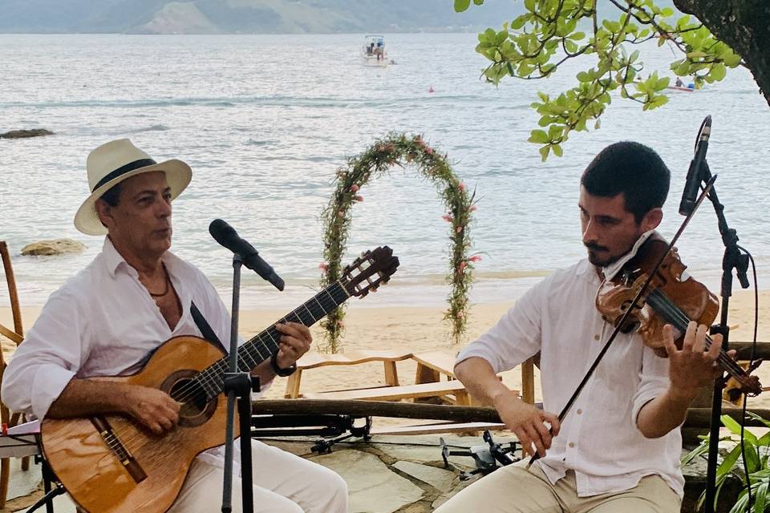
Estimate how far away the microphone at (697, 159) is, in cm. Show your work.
Edge pixels: (711, 115), (684, 216)
Actual size parallel to the image plane: about 26.6 cm
Size in the image = sqrt((711 - 684)^2 + (216 - 115)^2) = 105 px
Focal length: about 880 px
Depth = focal length * actual size / size in the image = 880 * 26.6 / 105 = 222.9 cm
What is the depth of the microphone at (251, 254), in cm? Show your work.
Edge pixels: (211, 222), (283, 289)
Actual size parallel to the image plane: about 27.9 cm
Size in the image = sqrt((283 - 211)^2 + (289 - 222)^2) = 98 px
Depth = focal length * actual size / size in the image = 880 * 27.9 / 98 = 250.5 cm
